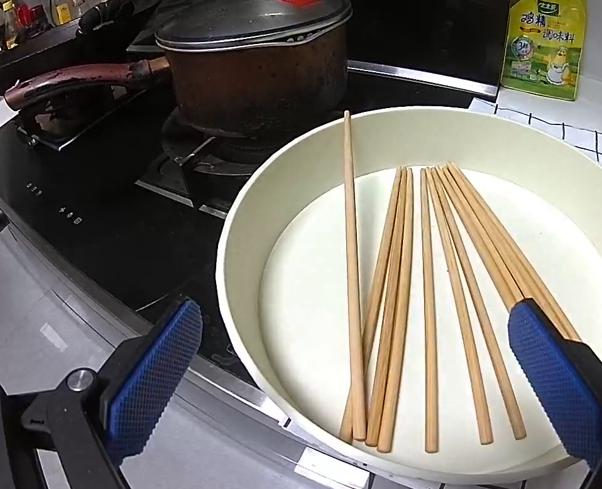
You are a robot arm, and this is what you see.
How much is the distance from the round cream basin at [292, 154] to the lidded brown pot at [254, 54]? The real-world distance between the round cream basin at [292, 154] and the lidded brown pot at [254, 54] is approximately 8.5 cm.
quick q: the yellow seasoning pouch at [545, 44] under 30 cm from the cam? no
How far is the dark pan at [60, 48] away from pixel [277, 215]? distance from the dark pan at [60, 48] to pixel [277, 215] is roughly 37.1 cm
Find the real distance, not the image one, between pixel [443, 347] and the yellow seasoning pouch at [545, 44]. The yellow seasoning pouch at [545, 44] lies at a distance from pixel [443, 347] of about 49.3 cm.
